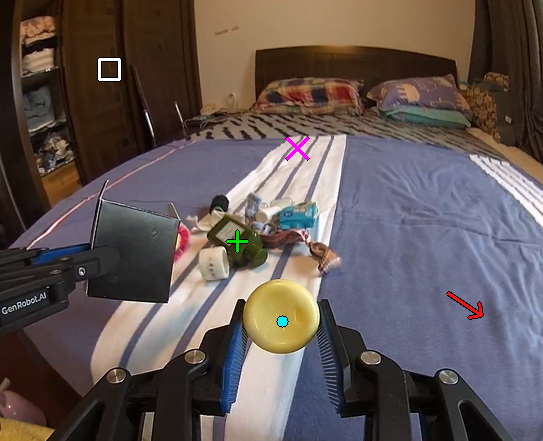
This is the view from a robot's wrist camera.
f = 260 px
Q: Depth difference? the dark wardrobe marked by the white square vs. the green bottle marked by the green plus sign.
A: 894 millimetres
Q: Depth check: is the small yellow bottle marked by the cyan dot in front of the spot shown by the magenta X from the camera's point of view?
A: yep
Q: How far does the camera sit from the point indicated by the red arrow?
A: 178 millimetres
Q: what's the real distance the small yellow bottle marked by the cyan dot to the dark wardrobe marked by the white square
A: 1754 millimetres
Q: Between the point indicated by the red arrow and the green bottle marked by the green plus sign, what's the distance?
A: 265 millimetres
